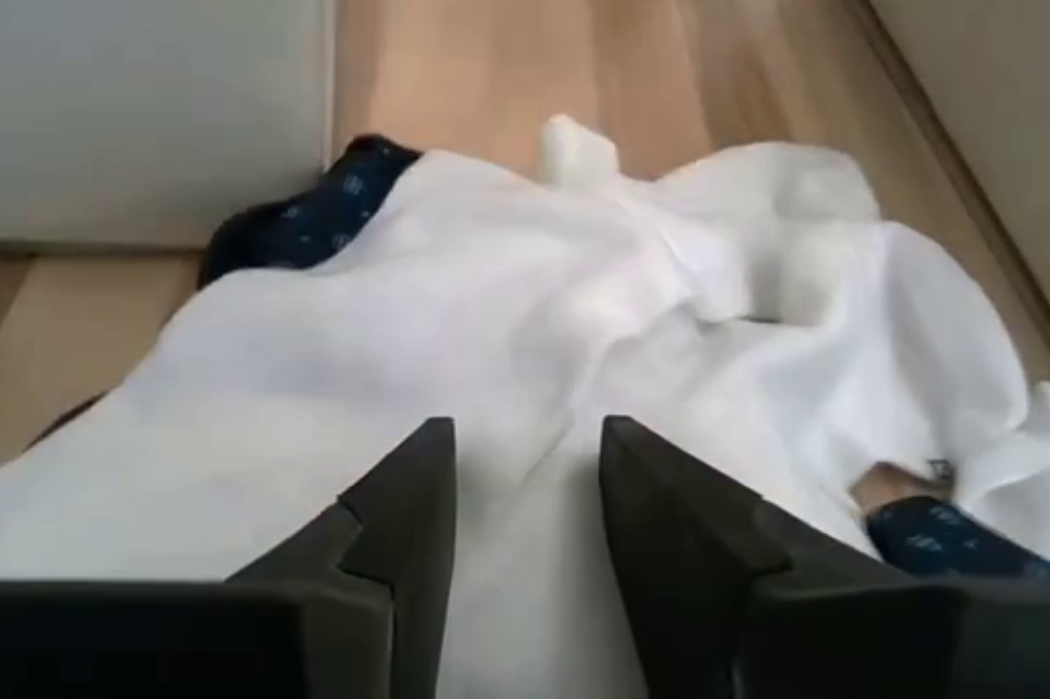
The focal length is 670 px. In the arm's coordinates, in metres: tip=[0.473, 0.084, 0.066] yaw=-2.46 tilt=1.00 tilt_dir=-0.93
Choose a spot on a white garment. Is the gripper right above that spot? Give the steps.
White garment: at (474, 401)
Spot straight below the gripper: (515, 461)
Gap right in the picture ≈ -0.007 m
Gap up in the picture ≈ 0.012 m
Picture right, in the arm's axes = (cos(yaw), sin(yaw)) = (cos(-2.46), sin(-2.46)) = (-0.777, -0.630)
Picture up, in the arm's axes = (-sin(yaw), cos(yaw)) = (0.630, -0.777)
Move = gap right · picture right + gap up · picture up = -0.007 · (-0.777, -0.630) + 0.012 · (0.630, -0.777) = (0.013, -0.005) m
Goal = tip + move = (0.473, 0.084) + (0.013, -0.005) = (0.486, 0.079) m
Length of the move = √(0.013² + (-0.005)²) = 0.014 m
Lined up (within 0.02 m)? 0.014 < 0.02, so yes
